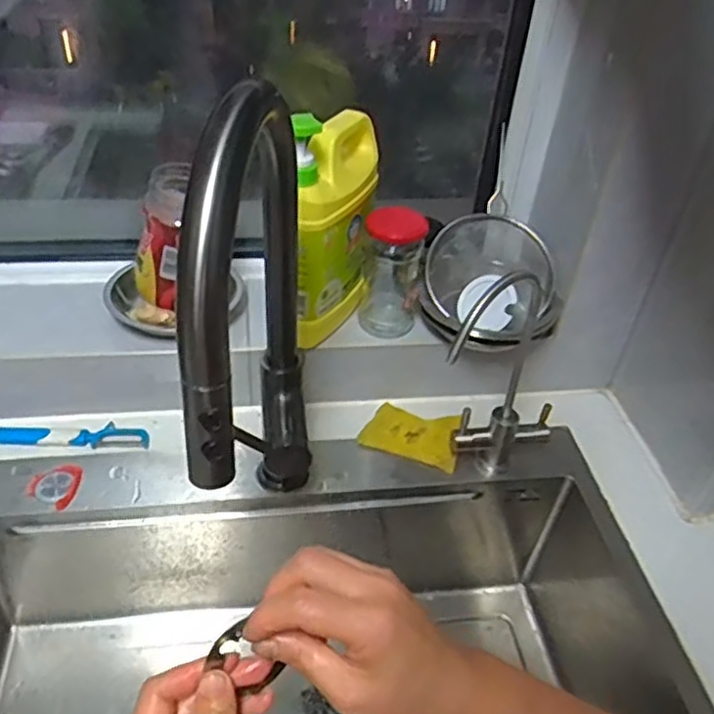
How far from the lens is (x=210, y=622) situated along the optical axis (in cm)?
79.8

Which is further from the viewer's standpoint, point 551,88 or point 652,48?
point 551,88

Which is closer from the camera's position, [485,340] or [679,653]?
[679,653]

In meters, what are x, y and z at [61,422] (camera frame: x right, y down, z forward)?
(-0.326, 0.072, 0.750)

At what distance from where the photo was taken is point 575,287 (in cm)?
79.1

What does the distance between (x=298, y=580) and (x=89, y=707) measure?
51.3 cm

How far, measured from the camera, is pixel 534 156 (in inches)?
31.54

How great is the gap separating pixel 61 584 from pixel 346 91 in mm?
676

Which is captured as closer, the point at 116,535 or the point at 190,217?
the point at 190,217

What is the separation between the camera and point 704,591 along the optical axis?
2.155ft

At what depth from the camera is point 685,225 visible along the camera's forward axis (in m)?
0.852

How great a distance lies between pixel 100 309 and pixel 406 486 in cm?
39.2

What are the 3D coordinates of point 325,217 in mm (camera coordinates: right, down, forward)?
(-30, -133, 648)

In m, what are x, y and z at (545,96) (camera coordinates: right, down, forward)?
(0.211, -0.292, 0.763)

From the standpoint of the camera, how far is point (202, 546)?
73.7 centimetres

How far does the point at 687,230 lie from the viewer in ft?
2.801

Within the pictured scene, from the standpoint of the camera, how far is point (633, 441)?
2.601ft

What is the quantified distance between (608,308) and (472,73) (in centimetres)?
33.5

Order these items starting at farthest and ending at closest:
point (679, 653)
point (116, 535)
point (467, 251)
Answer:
point (467, 251) > point (116, 535) > point (679, 653)

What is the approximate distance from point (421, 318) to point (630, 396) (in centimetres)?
29.9

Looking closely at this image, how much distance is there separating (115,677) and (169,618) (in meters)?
0.081

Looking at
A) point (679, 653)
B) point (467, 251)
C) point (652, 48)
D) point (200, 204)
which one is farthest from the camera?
point (467, 251)

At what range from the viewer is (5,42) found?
1.065m
